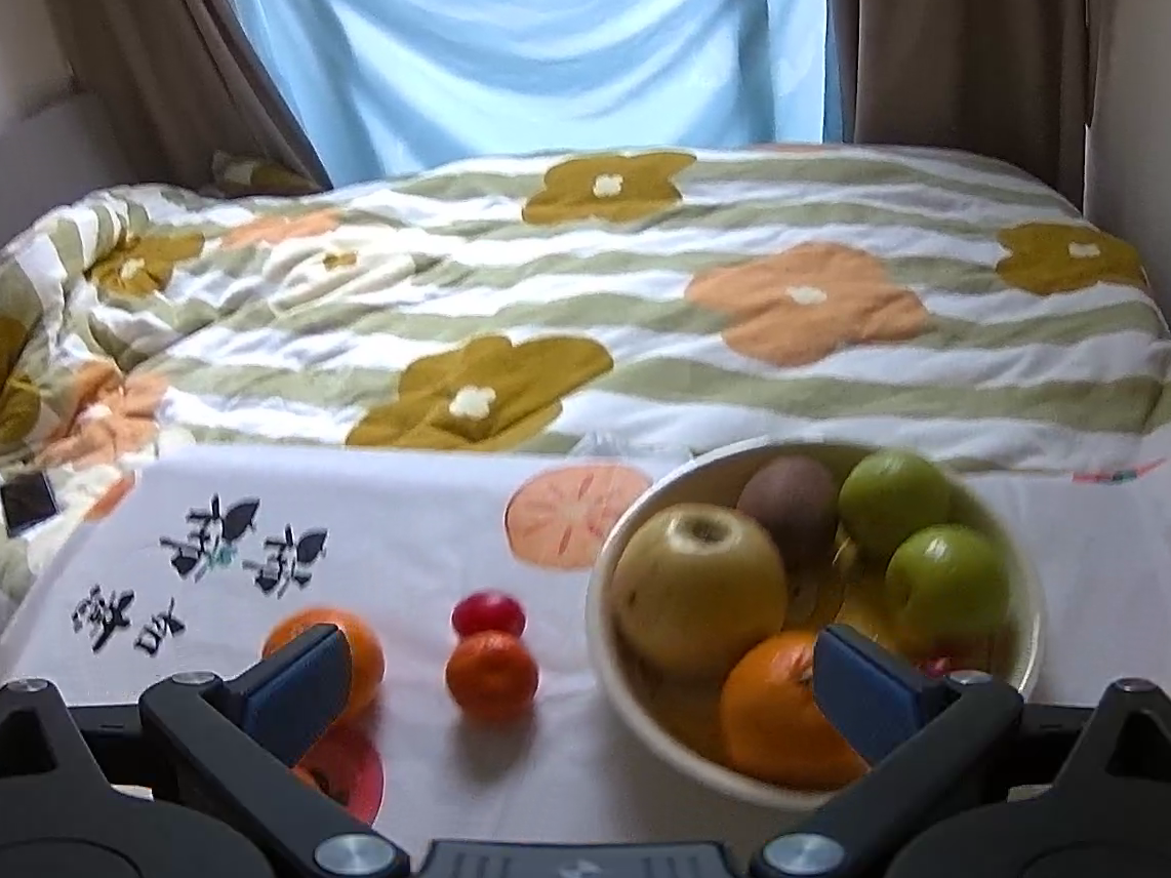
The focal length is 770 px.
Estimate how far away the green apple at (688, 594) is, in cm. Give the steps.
Actual size ≈ 7.3 cm
Opposite edges: (627, 643), (767, 532)
Apparent size = √((767 − 627)² + (643 − 532)²) = 179 px
Distance from the camera = focal length × actual size ÷ apparent size = 770 × 7.3 ÷ 179 = 31.4 cm
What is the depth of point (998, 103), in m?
1.20
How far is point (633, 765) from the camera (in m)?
0.30
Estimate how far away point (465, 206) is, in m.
1.26
